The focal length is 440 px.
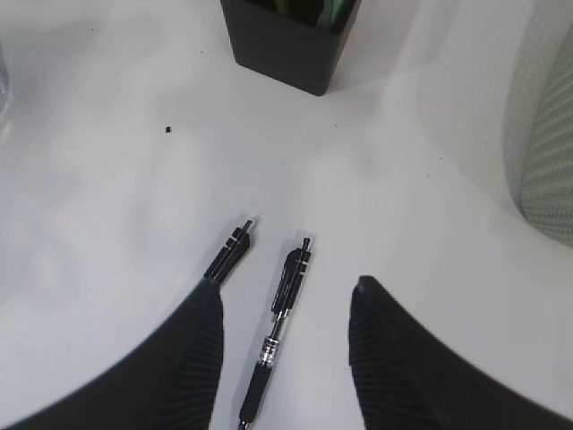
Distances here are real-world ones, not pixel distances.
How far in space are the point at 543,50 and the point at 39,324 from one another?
0.426 meters

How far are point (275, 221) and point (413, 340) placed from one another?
24.4 cm

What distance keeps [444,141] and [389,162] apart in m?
0.045

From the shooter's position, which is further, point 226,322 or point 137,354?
point 226,322

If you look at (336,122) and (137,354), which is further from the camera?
(336,122)

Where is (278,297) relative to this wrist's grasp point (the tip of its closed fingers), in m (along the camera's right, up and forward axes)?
(-0.006, -0.045, 0.192)

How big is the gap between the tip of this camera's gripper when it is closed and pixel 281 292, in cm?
19.6

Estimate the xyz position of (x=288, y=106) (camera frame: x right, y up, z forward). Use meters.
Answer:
(0.000, 0.070, 0.335)

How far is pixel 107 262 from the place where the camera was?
323 mm

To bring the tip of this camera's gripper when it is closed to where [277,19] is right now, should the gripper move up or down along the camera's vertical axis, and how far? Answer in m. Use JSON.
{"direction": "up", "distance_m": 0.123}

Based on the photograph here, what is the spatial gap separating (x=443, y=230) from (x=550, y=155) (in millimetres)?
85

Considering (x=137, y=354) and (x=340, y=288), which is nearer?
(x=137, y=354)

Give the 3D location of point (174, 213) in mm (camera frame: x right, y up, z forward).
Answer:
(-85, -11, 327)

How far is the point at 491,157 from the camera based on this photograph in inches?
13.00

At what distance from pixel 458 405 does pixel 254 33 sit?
24.8cm

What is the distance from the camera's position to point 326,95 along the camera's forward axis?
0.336m

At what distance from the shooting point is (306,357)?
0.315 m

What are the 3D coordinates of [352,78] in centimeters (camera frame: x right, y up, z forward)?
(4.9, 9.2, 33.7)

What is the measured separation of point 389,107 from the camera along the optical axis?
33.4 cm

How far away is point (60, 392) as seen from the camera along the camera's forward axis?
31.4cm

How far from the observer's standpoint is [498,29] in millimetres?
341

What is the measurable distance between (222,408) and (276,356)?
0.169ft

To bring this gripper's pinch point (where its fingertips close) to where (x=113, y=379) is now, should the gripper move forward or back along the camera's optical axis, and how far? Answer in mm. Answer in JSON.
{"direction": "back", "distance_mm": 49}

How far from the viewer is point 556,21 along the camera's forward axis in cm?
34.2

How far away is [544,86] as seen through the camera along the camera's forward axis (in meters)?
0.334
